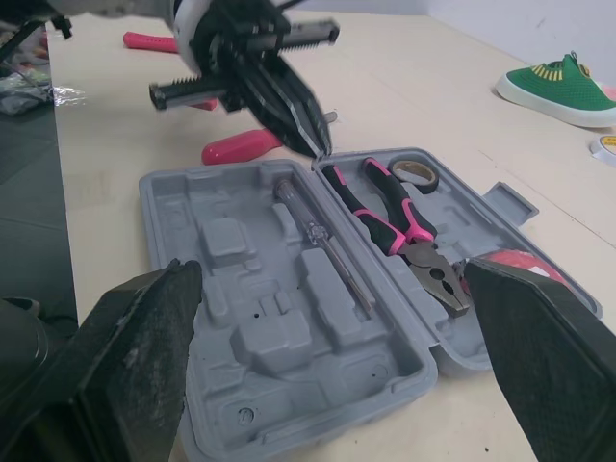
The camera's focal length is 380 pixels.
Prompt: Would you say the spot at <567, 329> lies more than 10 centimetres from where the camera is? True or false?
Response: false

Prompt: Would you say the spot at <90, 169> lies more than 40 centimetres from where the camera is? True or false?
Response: false

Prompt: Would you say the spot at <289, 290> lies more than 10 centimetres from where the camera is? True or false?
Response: true

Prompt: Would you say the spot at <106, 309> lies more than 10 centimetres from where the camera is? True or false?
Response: false

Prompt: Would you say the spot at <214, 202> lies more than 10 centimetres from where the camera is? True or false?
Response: true

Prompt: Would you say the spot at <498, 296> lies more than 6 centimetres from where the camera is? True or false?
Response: true

